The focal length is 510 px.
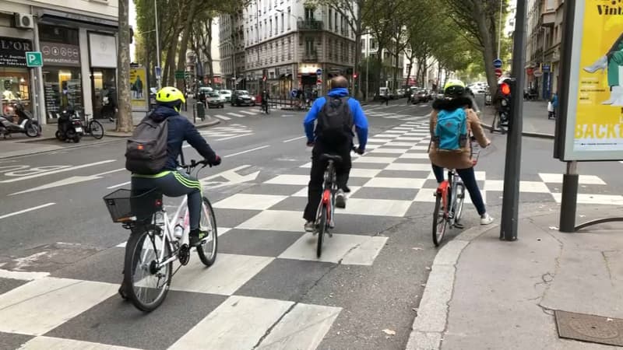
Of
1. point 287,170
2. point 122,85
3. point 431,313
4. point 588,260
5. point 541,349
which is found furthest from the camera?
point 122,85

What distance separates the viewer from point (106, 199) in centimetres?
354

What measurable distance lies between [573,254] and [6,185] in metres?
9.41

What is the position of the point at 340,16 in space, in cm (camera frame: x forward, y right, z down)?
(6303, 361, -1959)

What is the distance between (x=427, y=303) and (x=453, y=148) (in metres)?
2.02

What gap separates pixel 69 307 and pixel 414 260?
10.2 feet

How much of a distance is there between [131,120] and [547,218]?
1791 centimetres

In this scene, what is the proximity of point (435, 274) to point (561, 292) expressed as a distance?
987mm

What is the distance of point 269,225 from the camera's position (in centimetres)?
634

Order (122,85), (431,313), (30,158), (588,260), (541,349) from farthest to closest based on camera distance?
1. (122,85)
2. (30,158)
3. (588,260)
4. (431,313)
5. (541,349)

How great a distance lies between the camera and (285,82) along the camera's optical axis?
6119 cm

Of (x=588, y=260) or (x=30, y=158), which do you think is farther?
(x=30, y=158)

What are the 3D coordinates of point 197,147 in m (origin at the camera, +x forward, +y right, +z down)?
(4.31, -0.97, -0.23)

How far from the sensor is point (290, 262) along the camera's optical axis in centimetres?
500

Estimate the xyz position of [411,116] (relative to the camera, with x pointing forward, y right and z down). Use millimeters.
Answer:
(32375, 6355, -3734)

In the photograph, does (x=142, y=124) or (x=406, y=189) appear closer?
(x=142, y=124)

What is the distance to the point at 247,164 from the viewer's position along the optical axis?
1154cm

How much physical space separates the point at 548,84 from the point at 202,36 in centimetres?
3497

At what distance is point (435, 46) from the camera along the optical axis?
241 feet

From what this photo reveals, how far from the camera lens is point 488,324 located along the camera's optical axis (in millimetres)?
3379

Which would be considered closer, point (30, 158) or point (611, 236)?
point (611, 236)

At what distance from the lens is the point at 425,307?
3.74 meters

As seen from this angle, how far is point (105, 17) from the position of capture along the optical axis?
84.5ft
